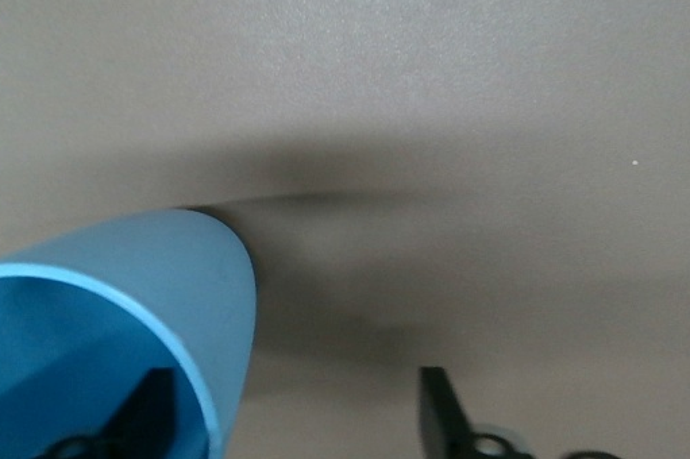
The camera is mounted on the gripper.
- Cam view up-or-down from the tool axis for the small light-blue plastic cup at pixel (x=20, y=351): Up
- required lateral move for the small light-blue plastic cup at pixel (x=20, y=351): Left
